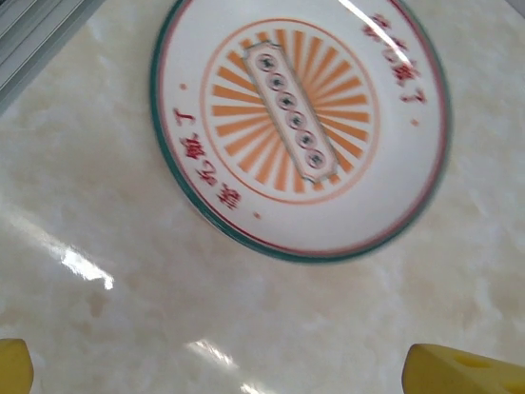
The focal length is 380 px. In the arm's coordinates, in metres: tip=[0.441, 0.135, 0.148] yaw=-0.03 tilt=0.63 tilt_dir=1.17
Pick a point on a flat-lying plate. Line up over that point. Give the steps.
Flat-lying plate: pixel (300, 104)
Spot straight below the gripper: (159, 308)
Error right in the picture ≈ 0.089 m
Error up in the picture ≈ 0.133 m
Picture right, in the arm's axes = (cos(yaw), sin(yaw)) = (cos(-0.03), sin(-0.03)) = (1.000, -0.030)
Picture up, in the arm's axes = (-sin(yaw), cos(yaw)) = (0.030, 1.000)
Move = error right × picture right + error up × picture up = 0.089 × (1.000, -0.030) + 0.133 × (0.030, 1.000) = (0.093, 0.130) m
New position = tip + move = (0.441, 0.135) + (0.093, 0.130) = (0.534, 0.265) m
Distance to move = √(0.093² + 0.130²) = 0.160 m
Lined up before the move (within 0.02 m)? 0.160 ≥ 0.02, so no
